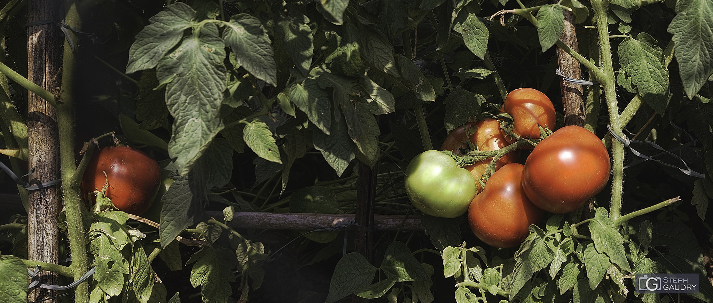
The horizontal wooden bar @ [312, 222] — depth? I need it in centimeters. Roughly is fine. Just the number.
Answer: 59
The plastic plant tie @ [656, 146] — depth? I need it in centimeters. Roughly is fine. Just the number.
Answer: 49
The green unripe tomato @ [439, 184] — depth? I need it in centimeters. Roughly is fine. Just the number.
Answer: 49
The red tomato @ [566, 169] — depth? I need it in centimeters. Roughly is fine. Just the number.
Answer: 44
